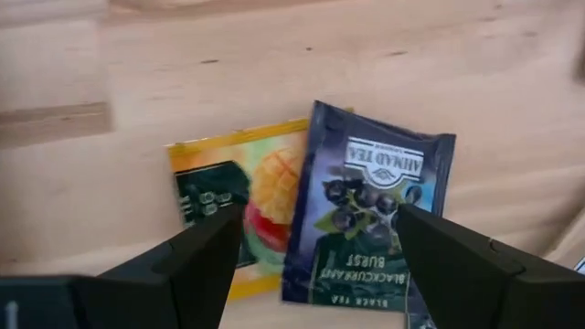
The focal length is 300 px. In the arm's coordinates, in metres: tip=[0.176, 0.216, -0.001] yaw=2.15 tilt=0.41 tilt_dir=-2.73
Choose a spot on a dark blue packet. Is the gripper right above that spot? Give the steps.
Dark blue packet: pixel (377, 165)
Going straight down, the gripper lands at: (319, 216)
Gap right in the image ≈ 0.023 m
Gap up in the image ≈ 0.019 m
Image right, in the arm's axes = (cos(yaw), sin(yaw)) = (cos(2.15), sin(2.15)) = (-0.547, 0.837)
Image up, in the arm's axes = (-sin(yaw), cos(yaw)) = (-0.837, -0.547)
Move = gap right * image right + gap up * image up = 0.023 * (-0.547, 0.837) + 0.019 * (-0.837, -0.547) = (-0.028, 0.009) m
Goal = tip + move = (0.176, 0.216) + (-0.028, 0.009) = (0.148, 0.225) m
Distance to move = sqrt((-0.028)^2 + 0.009^2) = 0.029 m
Lined up (within 0.02 m)? 0.029 >= 0.02, so no
